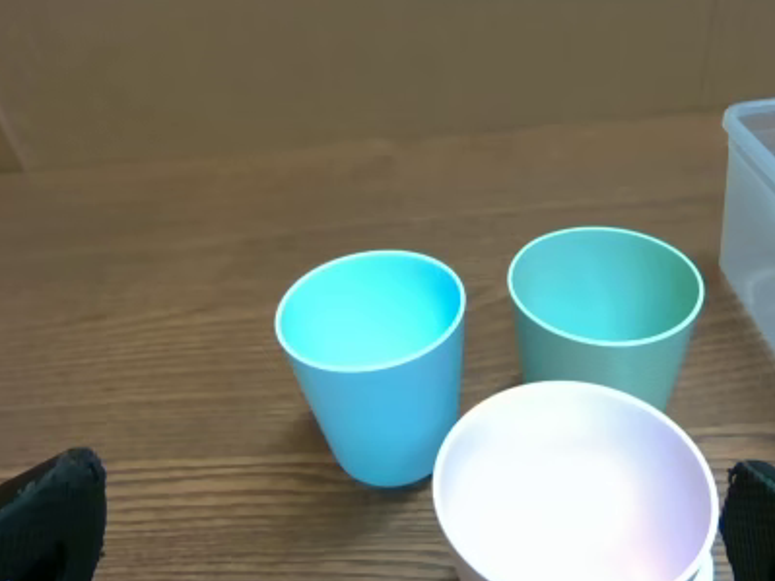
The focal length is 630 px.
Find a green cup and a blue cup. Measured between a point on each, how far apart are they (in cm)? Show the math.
Green cup: at (605, 286), depth: about 29.3 cm
Blue cup: at (371, 311), depth: about 29.0 cm
Difference across the image: about 10.8 cm
Depth difference = 29.3 - 29.0 = 0.3 cm
Distance = sqrt(difference across the image^2 + depth difference^2) = sqrt(10.8^2 + 0.3^2) = 10.8 cm
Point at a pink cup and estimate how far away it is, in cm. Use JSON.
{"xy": [575, 486], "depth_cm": 22.0}
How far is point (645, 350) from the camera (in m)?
0.222
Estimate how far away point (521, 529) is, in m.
0.222
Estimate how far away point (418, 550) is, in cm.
25.1
